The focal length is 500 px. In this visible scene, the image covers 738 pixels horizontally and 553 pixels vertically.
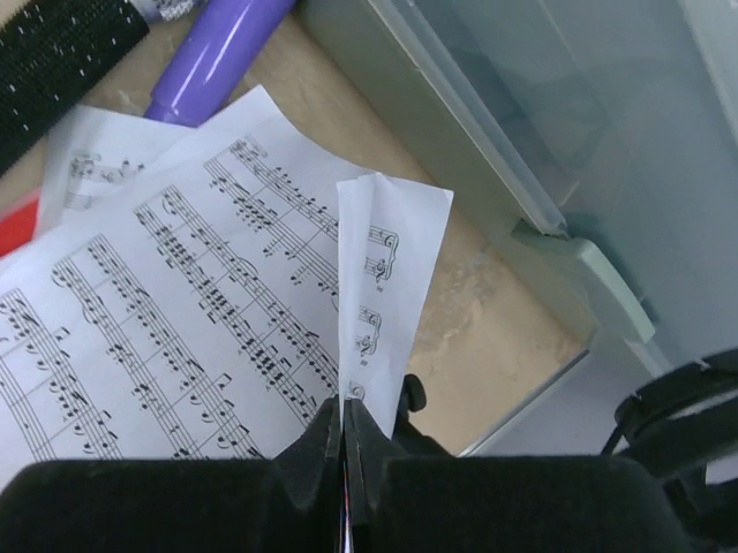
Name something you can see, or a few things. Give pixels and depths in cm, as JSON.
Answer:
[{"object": "plastic box", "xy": [567, 139], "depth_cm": 20.2}, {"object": "white music sheet", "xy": [188, 298], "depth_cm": 22.6}, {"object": "purple microphone", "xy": [217, 51], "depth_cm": 23.1}]

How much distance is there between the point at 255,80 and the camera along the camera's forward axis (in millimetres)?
278

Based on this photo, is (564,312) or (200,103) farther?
(564,312)

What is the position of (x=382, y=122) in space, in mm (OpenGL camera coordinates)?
(8, 98, -321)

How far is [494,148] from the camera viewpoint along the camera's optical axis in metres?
0.230

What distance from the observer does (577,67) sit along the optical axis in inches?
6.66

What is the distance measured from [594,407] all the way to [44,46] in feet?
1.650

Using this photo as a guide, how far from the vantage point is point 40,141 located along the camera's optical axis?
0.236m

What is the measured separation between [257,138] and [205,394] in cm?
12.8

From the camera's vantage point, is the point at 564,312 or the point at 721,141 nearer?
the point at 721,141

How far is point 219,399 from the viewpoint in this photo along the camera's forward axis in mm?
202

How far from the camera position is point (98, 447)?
0.190 m

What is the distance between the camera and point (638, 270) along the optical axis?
0.251 metres

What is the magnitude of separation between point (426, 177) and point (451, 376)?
0.166 metres

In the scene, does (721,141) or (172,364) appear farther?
(172,364)

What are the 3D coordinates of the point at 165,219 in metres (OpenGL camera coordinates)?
(-0.099, 0.028, -0.239)

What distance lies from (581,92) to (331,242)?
0.121m

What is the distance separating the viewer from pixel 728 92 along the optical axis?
0.145 metres
